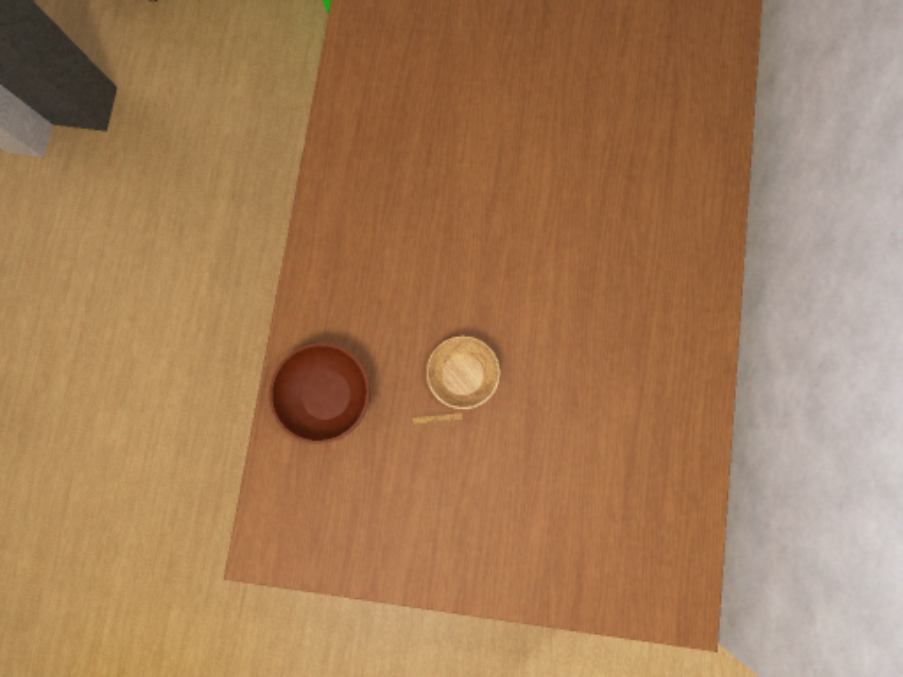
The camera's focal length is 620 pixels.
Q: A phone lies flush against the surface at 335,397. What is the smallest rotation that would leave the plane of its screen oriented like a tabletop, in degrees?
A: 0
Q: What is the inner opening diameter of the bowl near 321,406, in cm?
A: 14.5
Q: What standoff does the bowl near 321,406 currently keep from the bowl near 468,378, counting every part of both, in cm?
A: 8.9
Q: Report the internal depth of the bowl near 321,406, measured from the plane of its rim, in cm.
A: 5.0
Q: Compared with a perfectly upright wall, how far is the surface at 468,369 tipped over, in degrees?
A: 90
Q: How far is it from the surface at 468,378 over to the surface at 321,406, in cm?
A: 24.0
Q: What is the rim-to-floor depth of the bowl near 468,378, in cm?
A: 3.6
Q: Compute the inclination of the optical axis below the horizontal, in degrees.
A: 81
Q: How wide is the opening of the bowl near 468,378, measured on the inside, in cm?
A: 10.9
